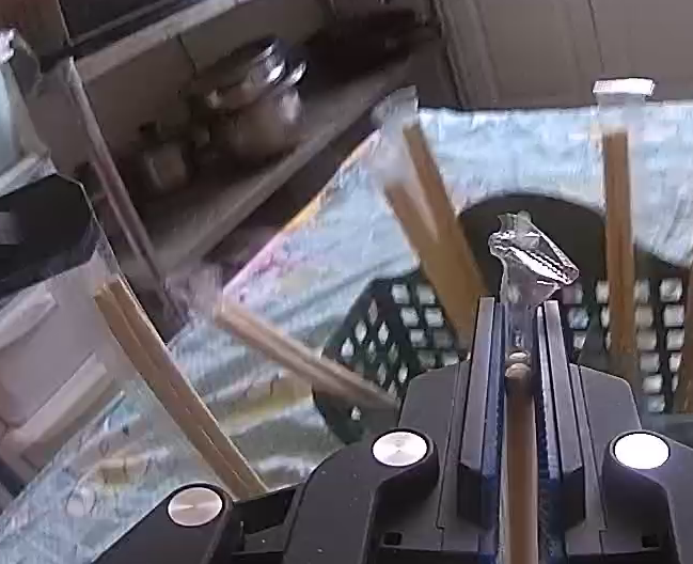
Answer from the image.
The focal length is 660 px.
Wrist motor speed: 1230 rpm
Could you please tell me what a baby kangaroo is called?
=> A baby kangaroo is called a joey.
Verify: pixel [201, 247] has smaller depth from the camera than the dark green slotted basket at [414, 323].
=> no
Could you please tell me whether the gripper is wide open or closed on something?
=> Closed on something.
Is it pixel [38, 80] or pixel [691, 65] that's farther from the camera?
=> pixel [691, 65]
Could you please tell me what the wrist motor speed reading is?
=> 1230 rpm
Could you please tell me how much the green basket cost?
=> I'm sorry, but I can't tell the basket's price from a photo.
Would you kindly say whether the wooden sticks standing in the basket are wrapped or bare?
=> Wrapped in clear plastic.
